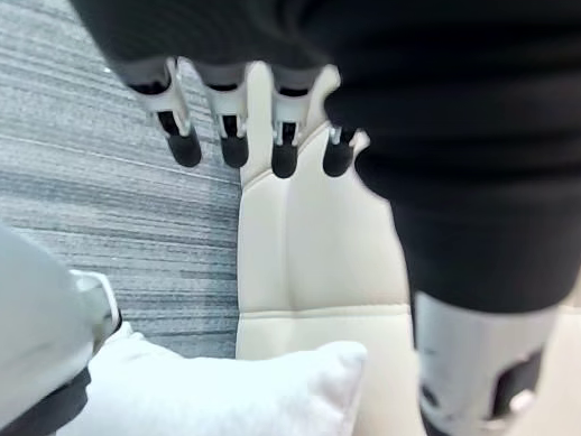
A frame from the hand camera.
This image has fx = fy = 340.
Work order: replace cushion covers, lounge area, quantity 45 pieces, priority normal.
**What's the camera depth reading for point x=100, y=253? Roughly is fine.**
48 cm

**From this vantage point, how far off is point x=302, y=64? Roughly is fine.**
7 cm

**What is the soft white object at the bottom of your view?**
It looks like a white pillow or cushion.

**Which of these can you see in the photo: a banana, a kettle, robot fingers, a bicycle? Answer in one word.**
Fingers

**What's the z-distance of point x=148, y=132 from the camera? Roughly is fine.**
56 cm

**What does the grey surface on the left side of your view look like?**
Grey streaked carpet or fabric

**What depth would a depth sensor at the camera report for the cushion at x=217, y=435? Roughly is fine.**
21 cm

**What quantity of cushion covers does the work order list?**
45 pieces

